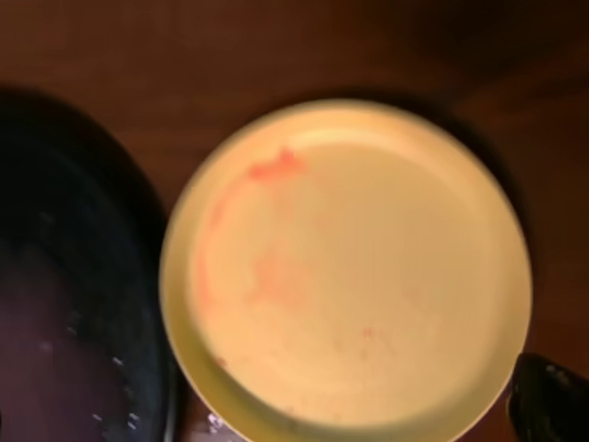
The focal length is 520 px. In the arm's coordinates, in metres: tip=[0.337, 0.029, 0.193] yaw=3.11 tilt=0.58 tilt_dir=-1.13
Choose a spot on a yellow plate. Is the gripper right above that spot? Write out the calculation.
Yellow plate: at (347, 264)
Where the gripper would land: (342, 311)
Gap right in the image ≈ 0.003 m
Gap up in the image ≈ 0.026 m
Image right, in the arm's axes = (cos(yaw), sin(yaw)) = (cos(3.11), sin(3.11)) = (-1.000, 0.032)
Image up, in the arm's axes = (-sin(yaw), cos(yaw)) = (-0.032, -1.000)
Move = gap right × image right + gap up × image up = 0.003 × (-1.000, 0.032) + 0.026 × (-0.032, -1.000) = (-0.004, -0.026) m
New position = tip + move = (0.337, 0.029) + (-0.004, -0.026) = (0.333, 0.003) m
Length of the move = √((-0.004)² + (-0.026)²) = 0.026 m
Lined up (within 0.02 m)? 0.026 ≥ 0.02, so no
